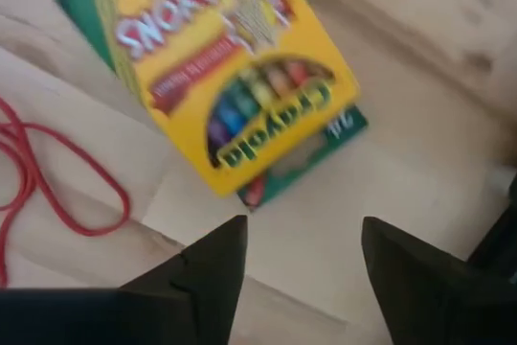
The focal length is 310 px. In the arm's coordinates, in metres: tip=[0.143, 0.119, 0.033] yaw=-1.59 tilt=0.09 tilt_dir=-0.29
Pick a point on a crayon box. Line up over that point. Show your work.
Crayon box: pixel (236, 86)
Going straight down, the gripper lands at: (300, 186)
Gap right in the picture ≈ -0.027 m
Gap up in the picture ≈ 0.046 m
Picture right, in the arm's axes = (cos(yaw), sin(yaw)) = (cos(-1.59), sin(-1.59)) = (-0.019, -1.000)
Picture up, in the arm's axes = (-sin(yaw), cos(yaw)) = (1.000, -0.019)
Move = gap right * picture right + gap up * picture up = -0.027 * (-0.019, -1.000) + 0.046 * (1.000, -0.019) = (0.047, 0.026) m
Target = tip + move = (0.143, 0.119) + (0.047, 0.026) = (0.190, 0.145) m
Distance to move = sqrt(0.047^2 + 0.026^2) = 0.054 m
Lined up already (within 0.02 m)? 0.054 >= 0.02, so no
